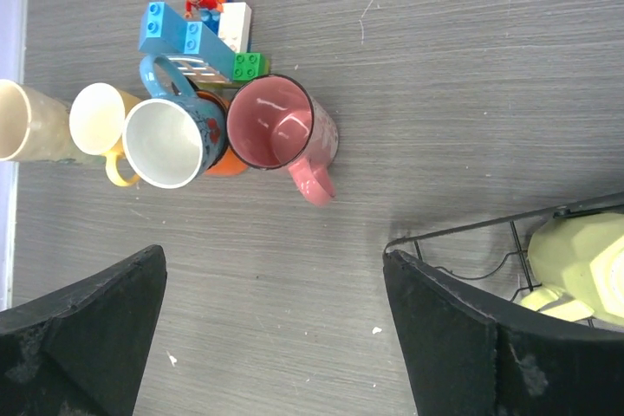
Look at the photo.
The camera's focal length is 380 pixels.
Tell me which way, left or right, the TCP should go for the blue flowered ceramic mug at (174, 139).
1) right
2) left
2) left
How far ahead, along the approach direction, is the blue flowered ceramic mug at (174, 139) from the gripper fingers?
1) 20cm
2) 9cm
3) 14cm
1) 20cm
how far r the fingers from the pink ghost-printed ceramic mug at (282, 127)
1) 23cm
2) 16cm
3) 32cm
3) 32cm
